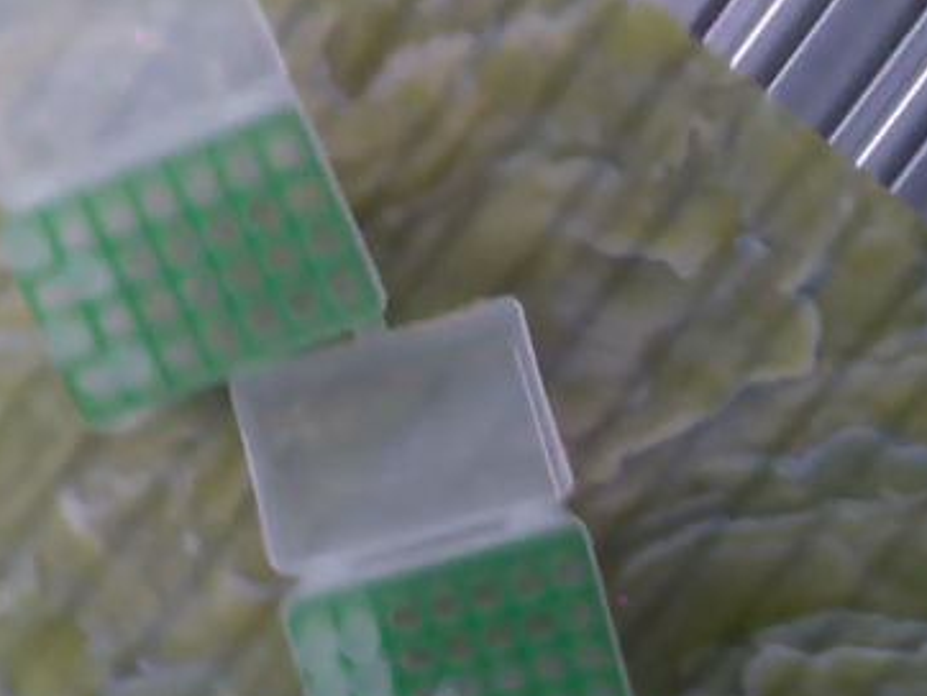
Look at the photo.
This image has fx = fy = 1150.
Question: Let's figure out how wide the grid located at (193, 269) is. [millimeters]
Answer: Roughly 80 millimeters.

